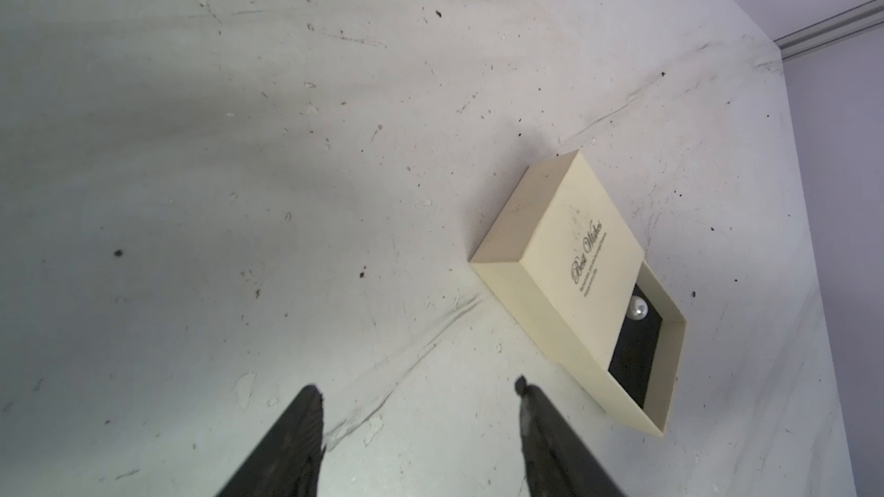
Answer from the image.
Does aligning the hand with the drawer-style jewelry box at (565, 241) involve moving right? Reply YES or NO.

YES

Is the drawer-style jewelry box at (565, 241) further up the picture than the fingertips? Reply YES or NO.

YES

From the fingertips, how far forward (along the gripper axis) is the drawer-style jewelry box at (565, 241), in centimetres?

9 centimetres

